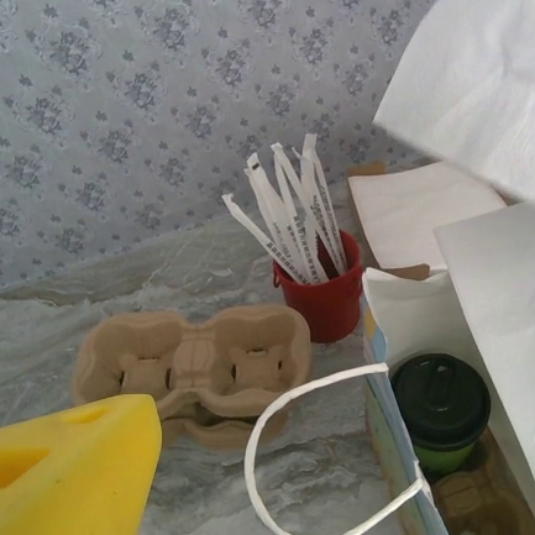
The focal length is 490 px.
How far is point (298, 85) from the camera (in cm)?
68.9
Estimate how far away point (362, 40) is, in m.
0.68
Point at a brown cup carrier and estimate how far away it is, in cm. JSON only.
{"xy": [213, 374], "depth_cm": 44.6}
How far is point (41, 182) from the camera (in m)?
0.64
